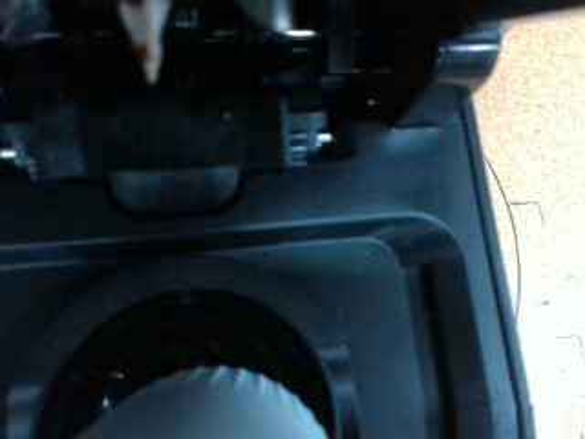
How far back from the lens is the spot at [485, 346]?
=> roughly 4.0 inches
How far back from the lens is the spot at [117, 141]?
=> roughly 2.7 inches
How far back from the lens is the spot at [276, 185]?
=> roughly 4.0 inches
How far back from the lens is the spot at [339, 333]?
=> roughly 4.2 inches
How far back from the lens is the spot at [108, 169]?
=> roughly 2.7 inches
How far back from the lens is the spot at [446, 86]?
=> roughly 3.7 inches
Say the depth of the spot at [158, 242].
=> roughly 3.9 inches
